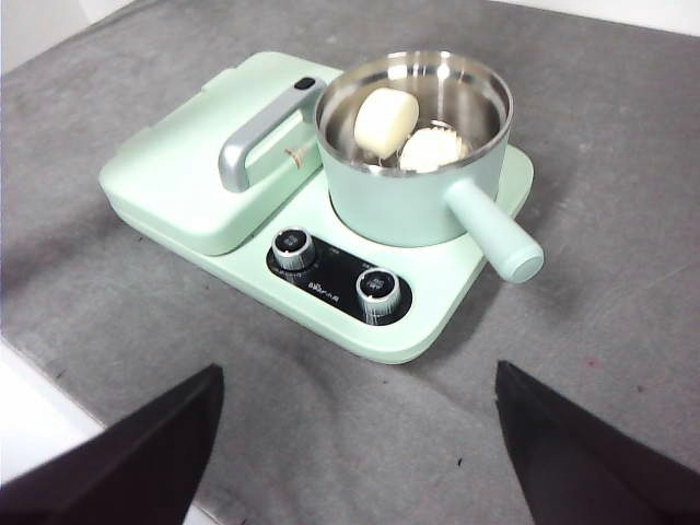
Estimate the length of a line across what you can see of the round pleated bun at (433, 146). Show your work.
True size ≈ 5.6 cm
Opposite edges: (399, 162), (458, 136)
Size in pixels = √((458 - 399)² + (162 - 136)²) = 64 px
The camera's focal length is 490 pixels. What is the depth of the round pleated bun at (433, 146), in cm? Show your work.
Distance = focal length · true size / size in pixels = 490 · 5.6 / 64 = 42.9 cm
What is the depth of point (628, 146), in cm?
53.5
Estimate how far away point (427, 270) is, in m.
0.40
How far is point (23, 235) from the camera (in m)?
0.55
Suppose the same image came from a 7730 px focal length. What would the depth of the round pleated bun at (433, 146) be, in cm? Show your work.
Distance = focal length · true size / size in pixels = 7730 · 5.6 / 64 = 676.4 cm
